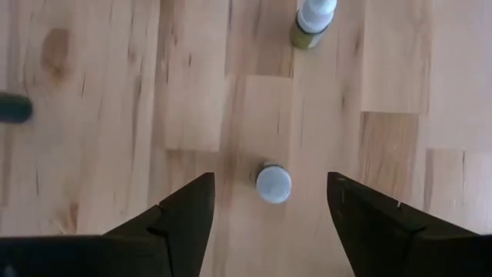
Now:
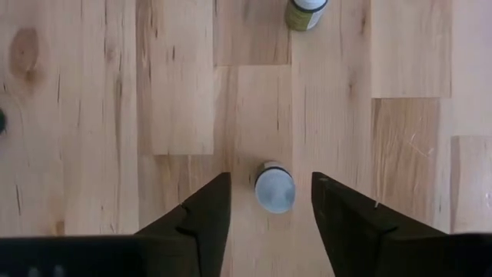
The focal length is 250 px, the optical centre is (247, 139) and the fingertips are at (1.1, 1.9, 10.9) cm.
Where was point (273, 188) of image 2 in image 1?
[273, 184]
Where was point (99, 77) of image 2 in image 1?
[121, 76]
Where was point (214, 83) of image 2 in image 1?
[224, 89]
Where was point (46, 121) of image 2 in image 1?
[69, 113]
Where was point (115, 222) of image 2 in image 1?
[125, 208]
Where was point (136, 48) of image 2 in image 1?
[157, 53]
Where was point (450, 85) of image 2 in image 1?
[427, 103]
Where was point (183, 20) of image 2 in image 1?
[200, 31]
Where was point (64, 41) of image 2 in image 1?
[93, 42]
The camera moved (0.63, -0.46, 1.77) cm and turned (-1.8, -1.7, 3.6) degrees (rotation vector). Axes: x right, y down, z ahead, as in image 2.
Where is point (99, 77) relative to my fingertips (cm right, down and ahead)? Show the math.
Match in image 1: (121, 76)
Lens distortion: small
Without the rotation = (121, 76) rotated by (1.8, 1.7, -3.6) degrees = (125, 76)
Disparity in x = 125 − 99 = 26 px
Pixels from centre = 125 − 247 = -122 px
Depth = (focal length × move right − pixels from centre × move ahead) ÷ disparity = (250 × 0.63 − (-122) × 1.77) ÷ 26 = (157.5 − (-215.94)) ÷ 26 = 373.44 ÷ 26 = 14.4 cm
Right of the camera = (x − centre x) × depth ÷ focal length = (99 − 247) × 14.4 ÷ 250 = -8.5 cm
Down from the camera = (y − centre y) × depth ÷ focal length = (77 − 139) × 14.4 ÷ 250 = -3.6 cm
From the fingertips = (right, down, depth) − fingertips = (-8.5, -3.6, 14.4) − (1.1, 1.9, 10.9) = (-9.6, -5.5, 3.5) cm
Between the fingers? no
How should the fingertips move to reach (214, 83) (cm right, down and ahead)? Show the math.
Match in image 1: (224, 89)
Lens distortion: small
Without the rotation = (224, 89) rotated by (1.8, 1.7, -3.6) degrees = (228, 82)
Disparity in x = 228 − 214 = 14 px
Pixels from centre = 228 − 247 = -19 px
Depth = (focal length × move right − pixels from centre × move ahead) ÷ disparity = (250 × 0.63 − (-19) × 1.77) ÷ 14 = (157.5 − (-33.63)) ÷ 14 = 191.13 ÷ 14 = 13.7 cm
Right of the camera = (x − centre x) × depth ÷ focal length = (214 − 247) × 13.7 ÷ 250 = -1.8 cm
Down from the camera = (y − centre y) × depth ÷ focal length = (83 − 139) × 13.7 ÷ 250 = -3.1 cm
From the fingertips = (right, down, depth) − fingertips = (-1.8, -3.1, 13.7) − (1.1, 1.9, 10.9) = (-2.9, -5.0, 2.8) cm
Between the fingers? no
